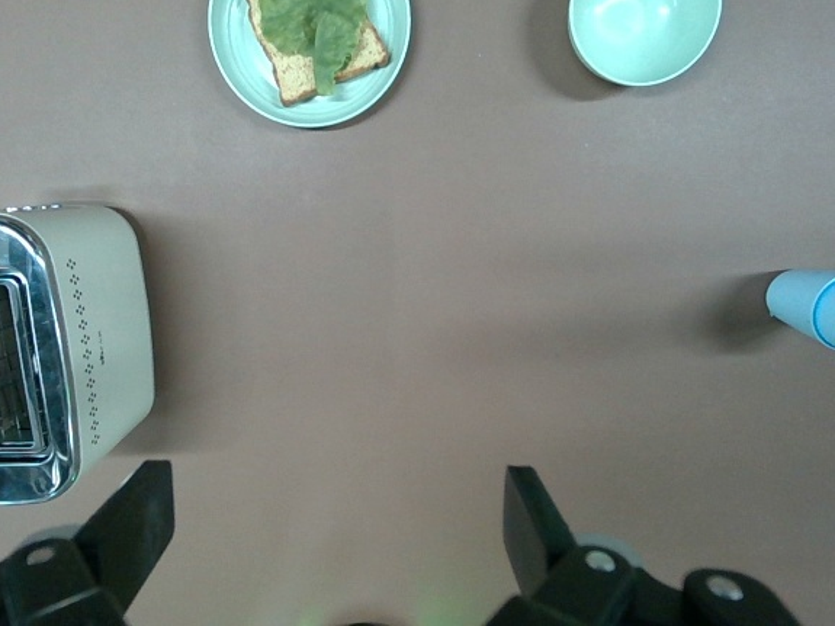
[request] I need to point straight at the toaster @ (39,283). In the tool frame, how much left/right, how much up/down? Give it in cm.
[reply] 25.7 cm left; 3.7 cm up
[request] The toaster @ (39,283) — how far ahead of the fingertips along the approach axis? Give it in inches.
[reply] 11.2 in
